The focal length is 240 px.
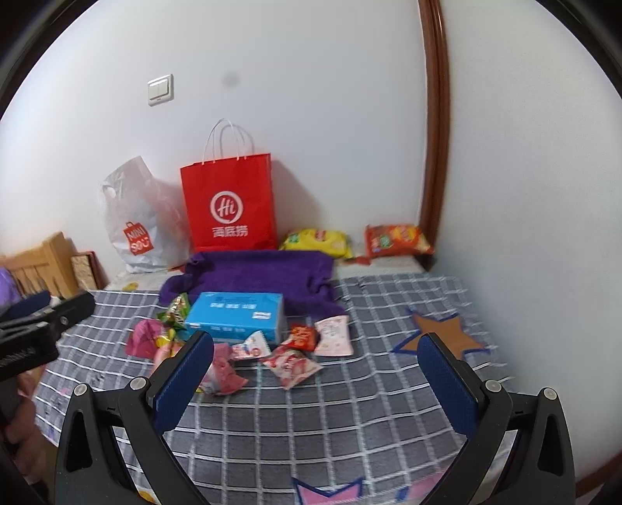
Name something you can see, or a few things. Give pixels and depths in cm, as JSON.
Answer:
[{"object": "red packet", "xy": [302, 337], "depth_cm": 35.9}, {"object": "box", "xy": [237, 315], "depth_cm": 35.1}]

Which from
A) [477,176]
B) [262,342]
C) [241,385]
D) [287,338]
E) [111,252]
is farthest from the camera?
[111,252]

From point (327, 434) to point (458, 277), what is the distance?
53.6 centimetres

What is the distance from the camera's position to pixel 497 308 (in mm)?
412

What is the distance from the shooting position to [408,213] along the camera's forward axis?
711mm

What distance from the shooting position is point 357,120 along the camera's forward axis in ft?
1.835

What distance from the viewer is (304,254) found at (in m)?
0.591

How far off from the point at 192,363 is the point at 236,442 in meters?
0.226

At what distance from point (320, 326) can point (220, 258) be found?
0.360 m

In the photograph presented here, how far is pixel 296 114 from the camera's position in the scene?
0.538 meters

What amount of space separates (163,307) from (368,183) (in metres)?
0.623

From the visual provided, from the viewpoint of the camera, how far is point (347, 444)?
22.3cm

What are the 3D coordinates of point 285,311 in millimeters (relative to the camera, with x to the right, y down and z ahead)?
(-56, 88, 432)

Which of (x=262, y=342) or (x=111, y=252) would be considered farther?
(x=111, y=252)

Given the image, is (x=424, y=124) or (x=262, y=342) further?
(x=424, y=124)

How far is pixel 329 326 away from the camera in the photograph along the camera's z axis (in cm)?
36.2

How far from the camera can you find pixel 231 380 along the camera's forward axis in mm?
276

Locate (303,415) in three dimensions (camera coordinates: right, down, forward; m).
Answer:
(-0.016, 0.191, 0.258)
